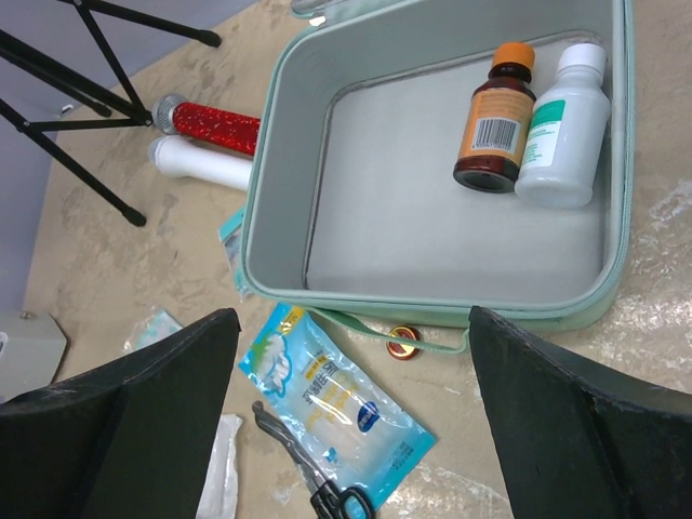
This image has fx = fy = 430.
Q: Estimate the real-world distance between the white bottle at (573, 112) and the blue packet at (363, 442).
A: 26.5 cm
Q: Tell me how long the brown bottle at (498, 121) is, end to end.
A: 10.5 cm
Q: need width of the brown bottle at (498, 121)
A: 4.0 cm
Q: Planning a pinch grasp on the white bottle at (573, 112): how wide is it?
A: 4.2 cm
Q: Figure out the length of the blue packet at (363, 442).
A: 17.4 cm
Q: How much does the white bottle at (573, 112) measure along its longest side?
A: 10.5 cm
